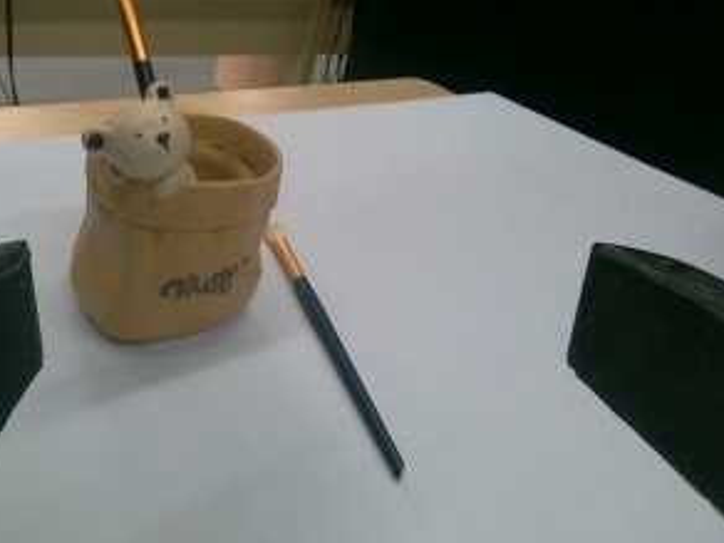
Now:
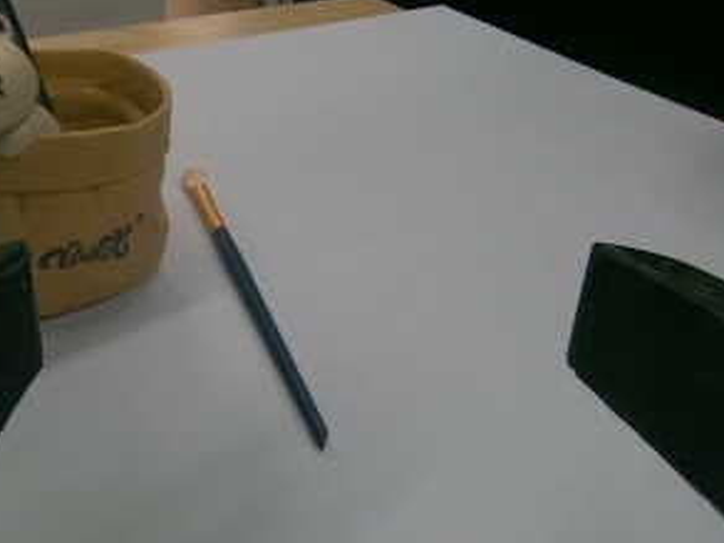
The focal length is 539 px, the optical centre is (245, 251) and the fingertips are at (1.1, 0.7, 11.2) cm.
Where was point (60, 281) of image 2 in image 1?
[173, 309]
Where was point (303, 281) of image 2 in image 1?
[375, 330]
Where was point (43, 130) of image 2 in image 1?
[187, 179]
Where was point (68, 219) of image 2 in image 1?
[191, 255]
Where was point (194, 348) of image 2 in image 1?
[280, 380]
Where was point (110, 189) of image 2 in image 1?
[228, 233]
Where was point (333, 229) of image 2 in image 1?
[400, 286]
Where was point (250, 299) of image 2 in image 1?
[329, 341]
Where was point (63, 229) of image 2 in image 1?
[185, 263]
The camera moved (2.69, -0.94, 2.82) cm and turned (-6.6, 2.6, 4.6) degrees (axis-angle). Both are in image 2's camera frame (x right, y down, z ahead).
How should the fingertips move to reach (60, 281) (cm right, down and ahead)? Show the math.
In image 1: (173, 309)
Lens distortion: small
Corrected for the turn = (173, 309) rotated by (6.6, -2.6, -4.6) degrees = (151, 253)
Parallax in x = 151 - 60 = 91 px
Pixels from centre = 151 - 245 = -94 px
Depth = (focal length * move right - pixels from centre * move ahead) / parallax = (539 * 2.69 - (-94) * 2.82) / 91 = (1449.91 - (-265.08)) / 91 = 1714.99 / 91 = 18.8 cm
Right of the camera = (x - centre x) * depth / focal length = (60 - 245) * 18.8 / 539 = -6.5 cm
Down from the camera = (y - centre y) * depth / focal length = (281 - 251) * 18.8 / 539 = 1.0 cm
From the fingertips = (right, down, depth) - fingertips = (-6.5, 1.0, 18.8) - (1.1, 0.7, 11.2) = (-7.6, 0.3, 7.6) cm
Is that point where the fingertips would close? no
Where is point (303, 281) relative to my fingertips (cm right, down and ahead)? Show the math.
In image 1: (375, 330)
Lens distortion: small
Corrected for the turn = (375, 330) rotated by (6.6, -2.6, -4.6) degrees = (352, 257)
Parallax in x = 352 - 303 = 49 px
Pixels from centre = 352 - 245 = 107 px
Depth = (focal length * move right - pixels from centre * move ahead) / parallax = (539 * 2.69 - 107 * 2.82) / 49 = (1449.91 - 301.74) / 49 = 1148.17 / 49 = 23.4 cm
Right of the camera = (x - centre x) * depth / focal length = (303 - 245) * 23.4 / 539 = 2.5 cm
Down from the camera = (y - centre y) * depth / focal length = (281 - 251) * 23.4 / 539 = 1.3 cm
From the fingertips = (right, down, depth) - fingertips = (2.5, 1.3, 23.4) - (1.1, 0.7, 11.2) = (1.4, 0.6, 12.2) cm
Is that point where the fingertips would close? no
